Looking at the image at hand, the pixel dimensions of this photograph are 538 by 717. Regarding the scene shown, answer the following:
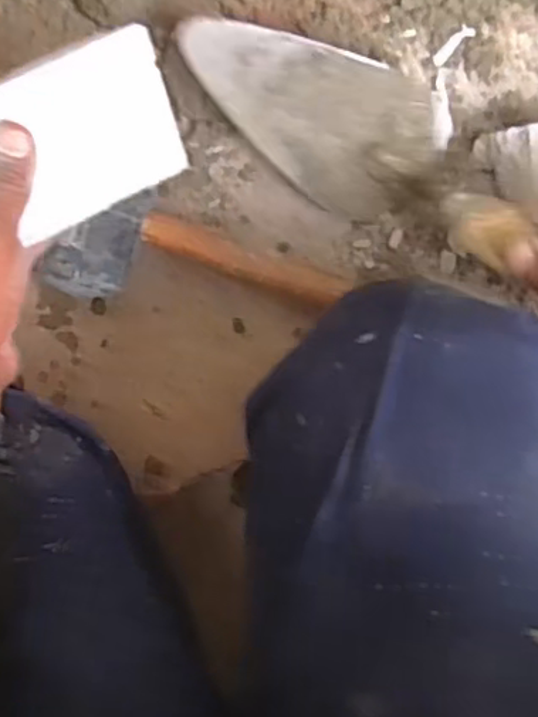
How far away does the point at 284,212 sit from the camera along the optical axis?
0.543 meters

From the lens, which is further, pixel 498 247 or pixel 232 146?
pixel 232 146

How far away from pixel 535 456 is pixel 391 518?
0.070 meters

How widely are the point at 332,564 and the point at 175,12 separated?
14.52 inches

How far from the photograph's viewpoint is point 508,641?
353mm

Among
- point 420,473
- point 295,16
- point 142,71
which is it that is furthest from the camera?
point 295,16

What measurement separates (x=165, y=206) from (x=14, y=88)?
0.550 feet

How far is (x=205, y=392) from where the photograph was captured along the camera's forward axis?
1.785ft

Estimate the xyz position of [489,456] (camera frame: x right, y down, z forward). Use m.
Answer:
(0.097, 0.043, 0.359)

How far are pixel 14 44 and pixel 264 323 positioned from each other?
0.837 feet

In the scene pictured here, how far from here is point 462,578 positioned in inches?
14.01

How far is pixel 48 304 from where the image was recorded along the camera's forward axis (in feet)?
1.798

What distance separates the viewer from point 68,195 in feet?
1.352

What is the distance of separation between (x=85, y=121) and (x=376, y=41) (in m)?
0.224

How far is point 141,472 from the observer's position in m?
0.548

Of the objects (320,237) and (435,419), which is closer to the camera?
(435,419)

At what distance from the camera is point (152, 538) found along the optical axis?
0.500 meters

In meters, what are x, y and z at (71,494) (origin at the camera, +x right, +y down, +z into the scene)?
(-0.108, 0.074, 0.435)

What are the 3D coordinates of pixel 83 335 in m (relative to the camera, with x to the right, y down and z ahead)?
(-0.127, -0.016, 0.551)

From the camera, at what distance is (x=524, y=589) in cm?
35.2

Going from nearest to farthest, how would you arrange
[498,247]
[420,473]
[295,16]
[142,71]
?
1. [420,473]
2. [142,71]
3. [498,247]
4. [295,16]

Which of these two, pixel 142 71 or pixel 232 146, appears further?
pixel 232 146

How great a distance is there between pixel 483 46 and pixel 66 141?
0.932 ft
